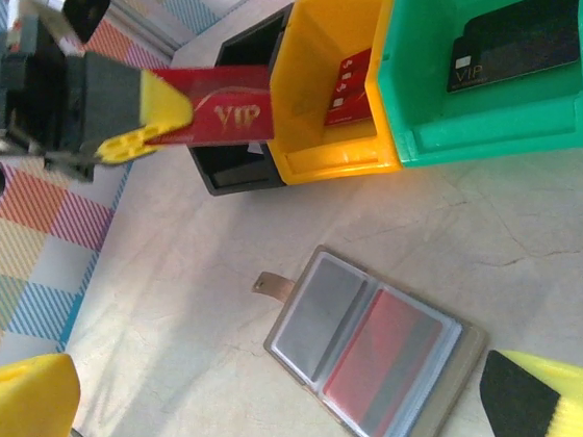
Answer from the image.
**In terms of distance from the camera, does the red card at (227, 116) exceed the spot at pixel (229, 216)? Yes or no?**
No

**Is the spot at pixel (327, 105) further away from the camera than the spot at pixel (410, 296)? Yes or no?**
Yes

**Tell me how far into the scene the spot at pixel (207, 395) sits, measured from the camera.**
38.6cm

**Measure the spot at pixel (369, 327) to the red card at (227, 116), straight line.**
17.5cm

**Measure the spot at pixel (207, 395) to the spot at pixel (410, 296), straight line.**
22.5cm

**What's the length of the vector from the spot at pixel (229, 216) to the spot at pixel (368, 33)?**
24.5cm

**The spot at pixel (369, 327) vs the spot at pixel (368, 33): is the first one nearer the camera? Yes or no?**
Yes

**Give me the range from the camera to the spot at pixel (187, 131).**
25.9cm

